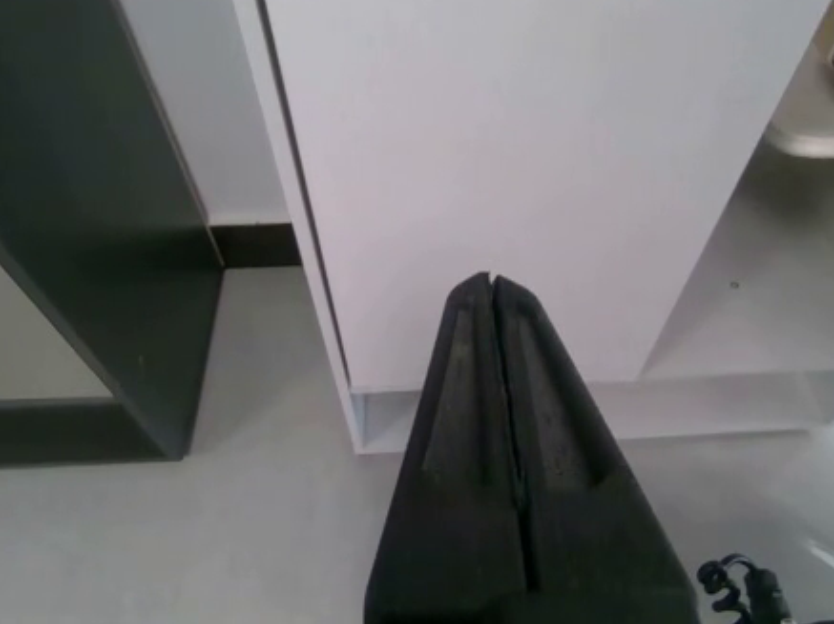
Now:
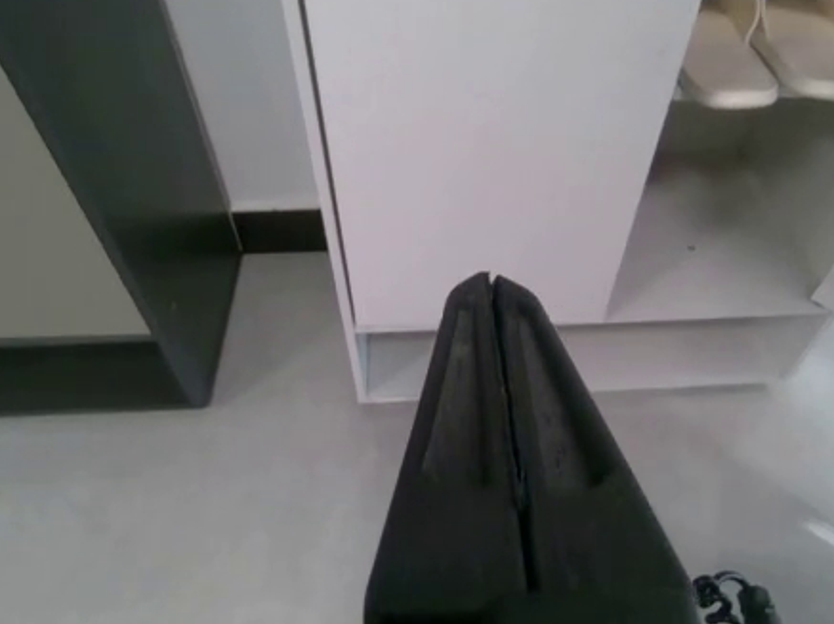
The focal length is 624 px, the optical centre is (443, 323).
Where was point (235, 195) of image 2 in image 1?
[213, 207]
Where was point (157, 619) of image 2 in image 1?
out of view
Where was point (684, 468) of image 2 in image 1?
[717, 531]
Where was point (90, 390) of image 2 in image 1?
[54, 438]
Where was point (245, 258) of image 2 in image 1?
[227, 274]
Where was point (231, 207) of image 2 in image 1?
[209, 220]
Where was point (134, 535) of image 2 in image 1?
[105, 611]
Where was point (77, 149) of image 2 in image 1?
[1, 206]
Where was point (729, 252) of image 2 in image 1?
[779, 291]
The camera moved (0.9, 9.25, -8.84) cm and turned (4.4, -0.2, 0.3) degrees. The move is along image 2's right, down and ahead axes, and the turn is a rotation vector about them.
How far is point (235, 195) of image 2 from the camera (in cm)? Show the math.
Match in image 1: (213, 207)
Lens distortion: small
Corrected for the turn = (213, 207) rotated by (-4.4, 0.2, -0.3) degrees = (218, 257)
Disparity in y = 257 - 195 = 62 px
Pixels from centre = 257 - 323 = -66 px
Depth = (focal length * move down - pixels from centre * move ahead) / disparity = (624 * 9.25 - (-66) * (-8.84)) / 62 = (5772 - 583.44) / 62 = 5188.56 / 62 = 83.7 cm
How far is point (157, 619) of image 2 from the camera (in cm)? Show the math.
Match in image 1: out of view, so can't triangulate
Estimated depth: about 58.5 cm
